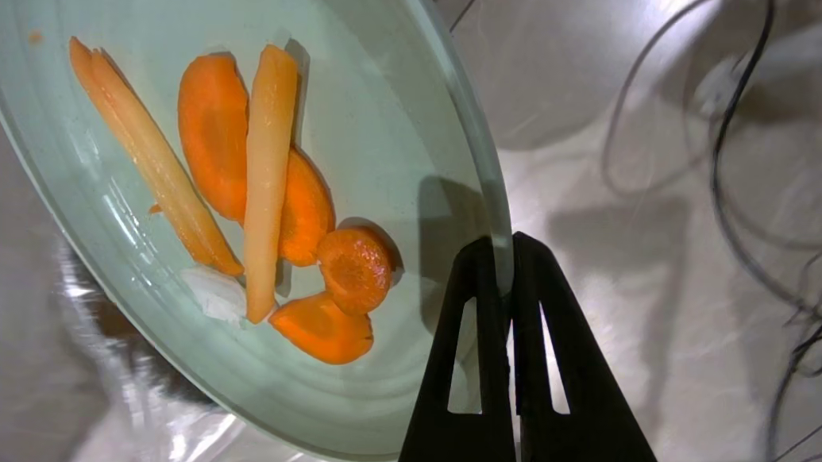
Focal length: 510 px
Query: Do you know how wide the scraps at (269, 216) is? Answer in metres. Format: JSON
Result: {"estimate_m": 0.011}
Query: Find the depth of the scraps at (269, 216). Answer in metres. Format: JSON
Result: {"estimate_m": 0.151}
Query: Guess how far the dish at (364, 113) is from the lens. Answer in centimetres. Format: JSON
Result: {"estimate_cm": 13.6}
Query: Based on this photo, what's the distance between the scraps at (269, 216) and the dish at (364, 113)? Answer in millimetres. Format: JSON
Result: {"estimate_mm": 43}
